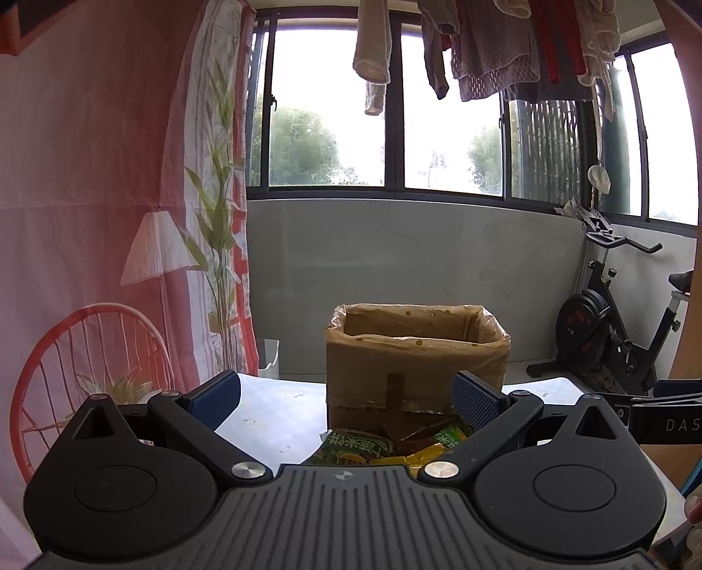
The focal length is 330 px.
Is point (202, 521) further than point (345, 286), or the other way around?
point (345, 286)

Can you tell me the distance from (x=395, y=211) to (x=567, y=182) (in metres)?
1.418

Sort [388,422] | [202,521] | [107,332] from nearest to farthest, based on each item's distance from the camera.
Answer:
[202,521]
[107,332]
[388,422]

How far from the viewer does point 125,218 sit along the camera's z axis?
42.9 cm

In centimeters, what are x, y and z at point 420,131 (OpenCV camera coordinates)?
(43.9, -96.9, 172.2)

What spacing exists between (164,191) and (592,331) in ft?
6.458

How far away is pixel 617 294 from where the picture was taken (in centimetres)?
146.9

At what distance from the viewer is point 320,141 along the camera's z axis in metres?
1.699

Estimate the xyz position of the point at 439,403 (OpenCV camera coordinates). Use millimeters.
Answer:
(154, 173, 501)

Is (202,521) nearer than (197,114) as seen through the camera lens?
Yes

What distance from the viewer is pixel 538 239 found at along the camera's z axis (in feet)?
5.786

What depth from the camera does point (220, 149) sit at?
75.9cm

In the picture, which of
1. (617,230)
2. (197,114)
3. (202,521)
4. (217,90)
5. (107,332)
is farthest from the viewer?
(617,230)

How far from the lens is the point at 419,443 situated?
17.51 inches

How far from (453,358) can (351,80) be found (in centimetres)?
175.9

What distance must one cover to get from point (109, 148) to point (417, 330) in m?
0.656

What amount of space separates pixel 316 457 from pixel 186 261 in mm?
482

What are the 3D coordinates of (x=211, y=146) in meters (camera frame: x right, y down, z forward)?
(-0.332, -0.374, 0.707)

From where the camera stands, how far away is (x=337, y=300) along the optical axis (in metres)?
1.772

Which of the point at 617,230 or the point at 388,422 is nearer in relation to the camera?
the point at 388,422

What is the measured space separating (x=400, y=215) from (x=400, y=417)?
1.343 metres

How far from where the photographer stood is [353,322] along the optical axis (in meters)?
0.682

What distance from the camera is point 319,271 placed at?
1.725m
